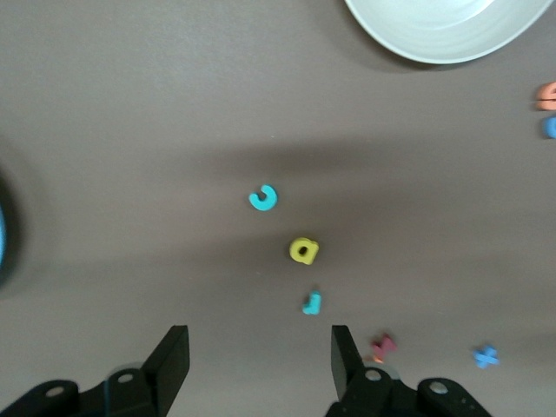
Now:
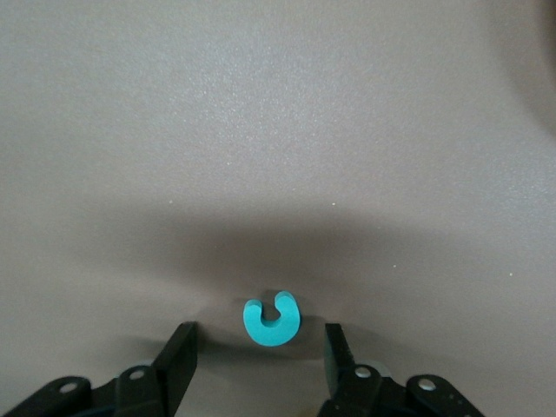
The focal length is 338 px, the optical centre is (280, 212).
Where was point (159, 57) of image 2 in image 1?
[168, 98]
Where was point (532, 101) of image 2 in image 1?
[349, 53]
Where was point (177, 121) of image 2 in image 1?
[188, 124]
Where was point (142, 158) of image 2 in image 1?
[179, 147]
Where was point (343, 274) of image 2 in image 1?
[289, 167]
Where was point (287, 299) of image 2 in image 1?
[267, 187]
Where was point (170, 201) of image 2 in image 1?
[199, 162]
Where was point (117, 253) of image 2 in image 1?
[185, 193]
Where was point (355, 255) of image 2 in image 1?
[291, 157]
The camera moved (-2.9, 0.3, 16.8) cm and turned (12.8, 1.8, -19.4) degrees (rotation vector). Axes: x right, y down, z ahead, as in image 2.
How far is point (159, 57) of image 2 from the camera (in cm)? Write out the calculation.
Match in image 1: (168, 98)
Lens distortion: small
Corrected for the turn = (168, 98) rotated by (-12.8, -1.8, 19.4) degrees = (193, 145)
Disparity in y = 145 - 57 = 88 px
Pixels from centre = 145 - 212 = -67 px
Depth = (focal length × move down - pixels from centre × move ahead) / disparity = (338 × 0.3 - (-67) × 16.8) / 88 = (101.4 - (-1125.6)) / 88 = 1227 / 88 = 13.9 cm
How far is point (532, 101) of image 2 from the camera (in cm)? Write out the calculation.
Match in image 1: (349, 53)
Lens distortion: small
Corrected for the turn = (349, 53) rotated by (-12.8, -1.8, 19.4) degrees = (367, 164)
Disparity in x = 367 - 532 = -165 px
Pixels from centre = 367 - 280 = 87 px
Depth = (focal length × move right - pixels from centre × move ahead) / disparity = (338 × (-2.9) - 87 × 16.8) / (-165) = (-980.2 - 1461.6) / (-165) = -2441.8 / (-165) = 14.8 cm
